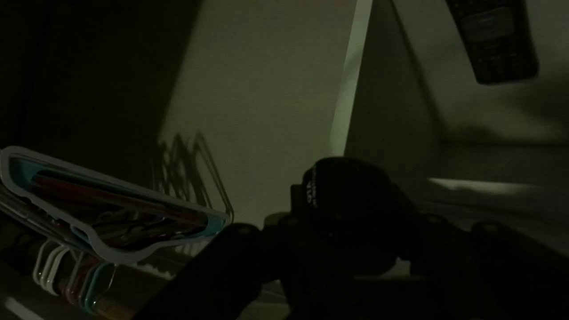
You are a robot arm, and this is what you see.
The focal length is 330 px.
little white lettering in view ... 1
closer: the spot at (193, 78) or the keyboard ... not visible
larger camera distance the dark handset or the spot at (208, 218) ... the spot at (208, 218)
